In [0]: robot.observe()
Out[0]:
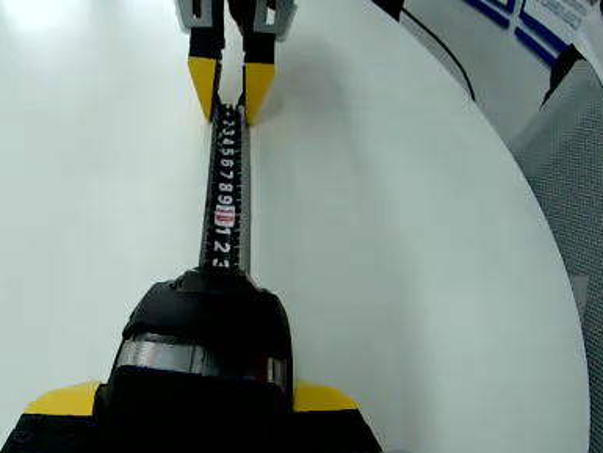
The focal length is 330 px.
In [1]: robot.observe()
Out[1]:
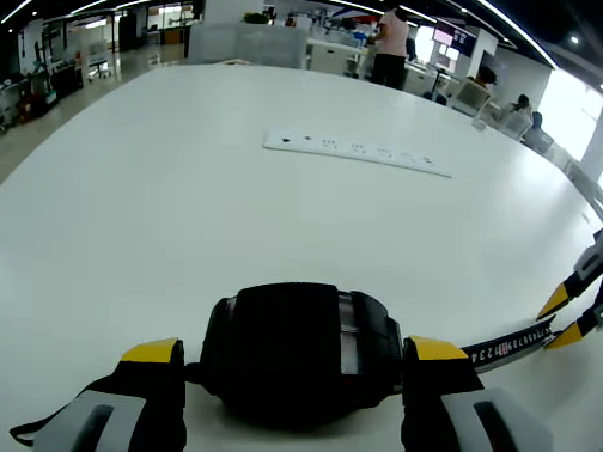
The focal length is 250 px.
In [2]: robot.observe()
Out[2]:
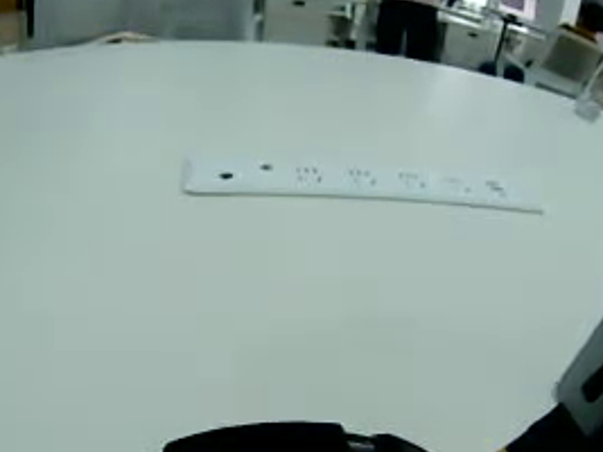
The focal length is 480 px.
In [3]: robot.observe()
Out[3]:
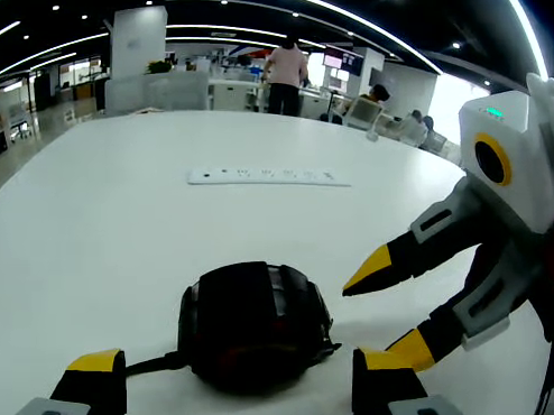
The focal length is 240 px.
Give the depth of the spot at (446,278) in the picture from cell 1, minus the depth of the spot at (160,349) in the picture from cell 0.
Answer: 14.4 cm
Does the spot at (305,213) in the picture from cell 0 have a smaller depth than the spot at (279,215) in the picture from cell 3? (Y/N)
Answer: Y
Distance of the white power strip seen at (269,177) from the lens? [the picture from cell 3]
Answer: about 40.8 cm
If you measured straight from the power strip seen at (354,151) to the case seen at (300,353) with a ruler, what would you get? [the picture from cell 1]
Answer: about 32.7 cm
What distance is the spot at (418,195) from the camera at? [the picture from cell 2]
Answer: about 37.2 cm
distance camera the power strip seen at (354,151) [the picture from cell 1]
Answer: about 34.9 cm
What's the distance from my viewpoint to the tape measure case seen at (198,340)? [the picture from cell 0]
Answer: about 6.8 cm
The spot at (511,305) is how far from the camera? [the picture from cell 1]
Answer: about 19.2 cm
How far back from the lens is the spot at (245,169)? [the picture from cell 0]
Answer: about 20.5 cm
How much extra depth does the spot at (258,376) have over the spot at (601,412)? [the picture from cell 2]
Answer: about 9.2 cm
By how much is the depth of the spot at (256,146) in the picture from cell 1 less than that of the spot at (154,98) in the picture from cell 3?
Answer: 51.2 cm
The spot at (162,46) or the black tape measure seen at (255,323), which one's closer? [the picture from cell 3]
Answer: the black tape measure seen at (255,323)
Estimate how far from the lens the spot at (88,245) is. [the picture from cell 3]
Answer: about 20.1 cm
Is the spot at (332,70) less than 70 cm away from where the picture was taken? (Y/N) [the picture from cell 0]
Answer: Y
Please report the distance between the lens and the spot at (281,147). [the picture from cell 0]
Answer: about 23.5 cm
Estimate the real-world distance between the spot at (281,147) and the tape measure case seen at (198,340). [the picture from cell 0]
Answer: about 18.6 cm
